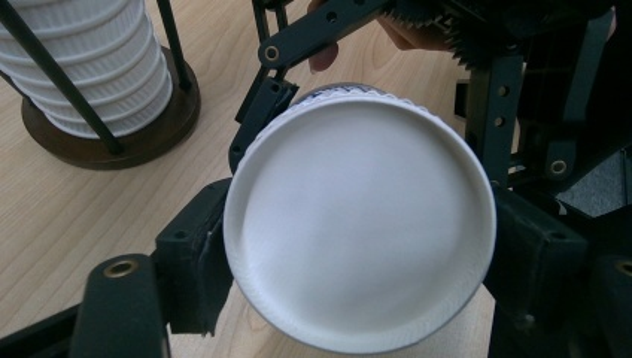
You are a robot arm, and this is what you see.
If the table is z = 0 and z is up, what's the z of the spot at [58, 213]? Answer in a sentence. Relative to the table, the height of the spot at [58, 213] is 0.0 centimeters.
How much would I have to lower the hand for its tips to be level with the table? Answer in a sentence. The tool tip's height over the table is 9.2 centimeters.
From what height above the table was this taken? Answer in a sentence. The camera is 19.4 centimeters above the table.
